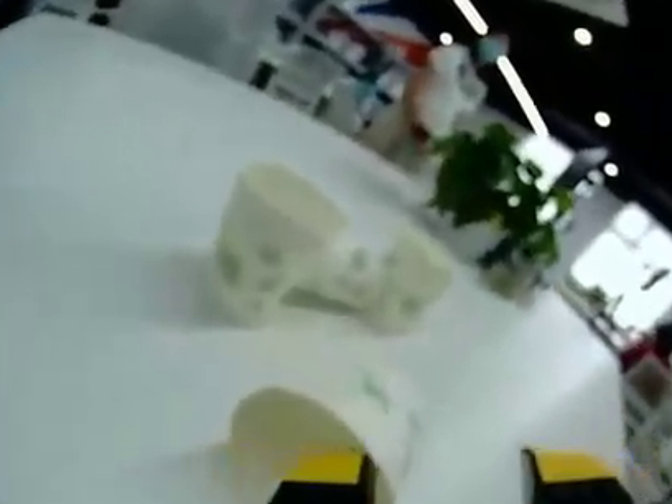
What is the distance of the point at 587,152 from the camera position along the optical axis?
73.15 inches

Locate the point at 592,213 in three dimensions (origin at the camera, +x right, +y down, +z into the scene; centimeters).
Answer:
(381.3, -72.9, 429.9)

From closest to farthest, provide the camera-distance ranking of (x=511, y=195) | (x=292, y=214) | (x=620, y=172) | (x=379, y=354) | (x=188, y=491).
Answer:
1. (x=188, y=491)
2. (x=292, y=214)
3. (x=379, y=354)
4. (x=511, y=195)
5. (x=620, y=172)

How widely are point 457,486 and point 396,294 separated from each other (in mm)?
164

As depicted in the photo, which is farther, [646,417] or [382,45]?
[382,45]

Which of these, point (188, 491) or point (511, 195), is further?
point (511, 195)

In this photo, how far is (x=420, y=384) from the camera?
272mm

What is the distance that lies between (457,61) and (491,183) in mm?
996

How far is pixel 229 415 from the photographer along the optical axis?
0.520ft

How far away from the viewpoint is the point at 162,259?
0.222m

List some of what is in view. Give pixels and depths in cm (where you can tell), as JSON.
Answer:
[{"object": "potted plant", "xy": [499, 196], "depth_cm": 66.9}, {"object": "white table", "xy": [58, 308]}]

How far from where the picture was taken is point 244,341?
0.208 metres

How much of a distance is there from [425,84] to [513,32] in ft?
12.009

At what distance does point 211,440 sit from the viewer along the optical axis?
141 mm

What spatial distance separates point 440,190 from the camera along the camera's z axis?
780mm

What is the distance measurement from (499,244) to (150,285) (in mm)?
758

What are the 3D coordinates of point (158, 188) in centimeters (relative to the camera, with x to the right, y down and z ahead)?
(-16.2, -6.0, 28.4)

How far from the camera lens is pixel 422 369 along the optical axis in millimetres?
292
